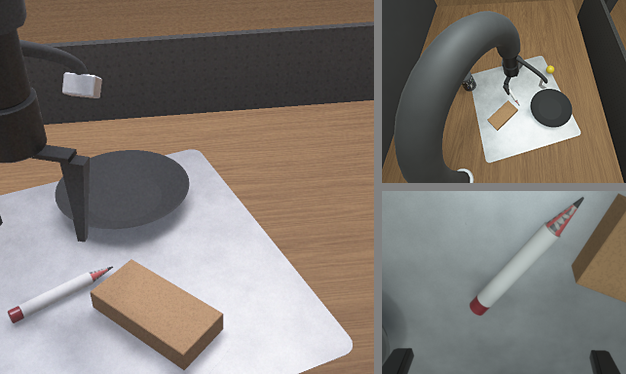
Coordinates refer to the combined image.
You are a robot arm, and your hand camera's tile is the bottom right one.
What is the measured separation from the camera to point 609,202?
0.197 meters

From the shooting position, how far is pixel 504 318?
0.879 feet

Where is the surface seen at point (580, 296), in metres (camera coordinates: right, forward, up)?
(0.067, 0.248, -0.013)

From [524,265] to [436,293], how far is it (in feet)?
0.289

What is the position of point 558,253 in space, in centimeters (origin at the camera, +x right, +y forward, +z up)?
(4.3, 22.4, 2.3)

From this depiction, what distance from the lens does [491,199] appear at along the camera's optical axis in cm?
20.1

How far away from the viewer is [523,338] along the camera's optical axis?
0.282 meters

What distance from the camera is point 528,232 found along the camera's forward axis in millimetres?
214

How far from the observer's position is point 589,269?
0.200 meters

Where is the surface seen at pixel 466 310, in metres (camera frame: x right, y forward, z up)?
(-0.035, 0.265, -0.026)

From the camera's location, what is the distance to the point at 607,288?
0.686ft

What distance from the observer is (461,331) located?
281 millimetres

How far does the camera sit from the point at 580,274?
0.207 m
